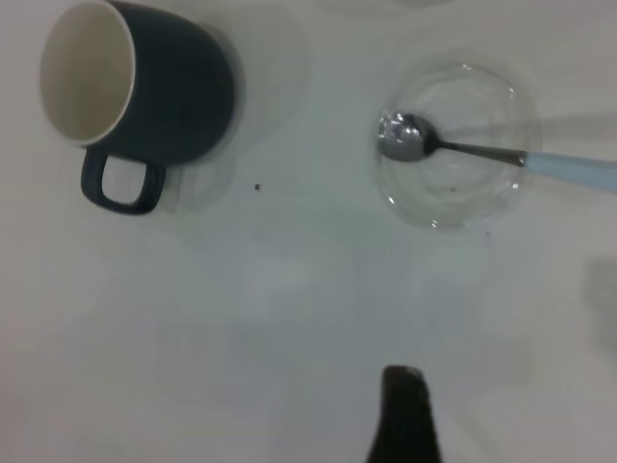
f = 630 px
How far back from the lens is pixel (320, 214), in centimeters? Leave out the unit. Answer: 37.9
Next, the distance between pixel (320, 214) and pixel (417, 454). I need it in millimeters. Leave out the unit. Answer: 289
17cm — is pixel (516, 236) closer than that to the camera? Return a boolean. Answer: false
